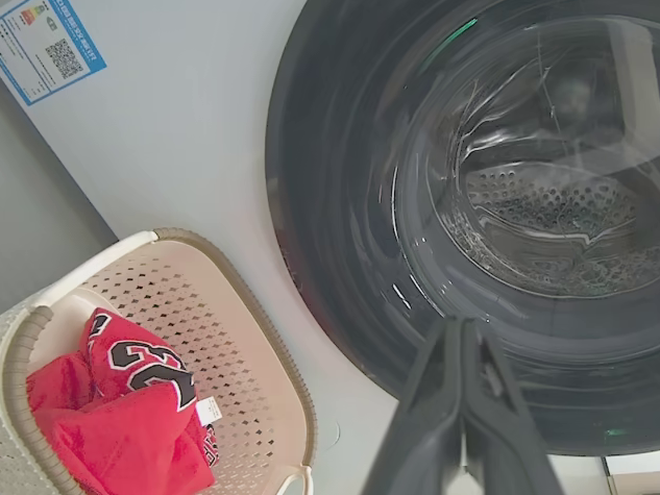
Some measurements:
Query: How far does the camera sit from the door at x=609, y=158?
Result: around 38.2 centimeters
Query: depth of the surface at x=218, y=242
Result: around 48.6 centimeters
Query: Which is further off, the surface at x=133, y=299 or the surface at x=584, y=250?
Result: the surface at x=133, y=299
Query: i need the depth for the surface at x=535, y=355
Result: around 44.3 centimeters
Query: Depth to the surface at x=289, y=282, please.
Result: around 48.5 centimeters
